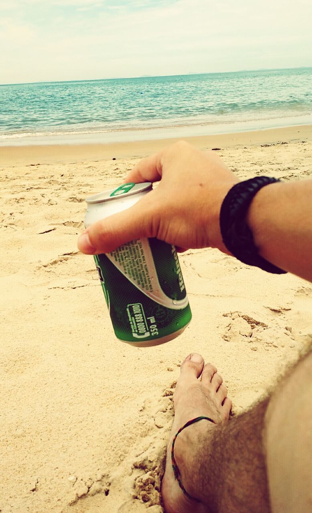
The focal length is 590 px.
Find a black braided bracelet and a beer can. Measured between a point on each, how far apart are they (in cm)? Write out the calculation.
Black braided bracelet: pixel (239, 225), depth: about 40.6 cm
Beer can: pixel (139, 278), depth: about 45.5 cm
Offset in the image plane: about 7.9 cm
Depth offset = 45.5 - 40.6 = 4.9 cm
Distance = sqrt(offset in the image plane^2 + depth offset^2) = sqrt(7.9^2 + 4.9^2) = 9.3 cm
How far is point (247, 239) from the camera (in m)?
0.406
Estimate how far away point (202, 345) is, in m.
0.667
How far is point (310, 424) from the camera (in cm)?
33.7
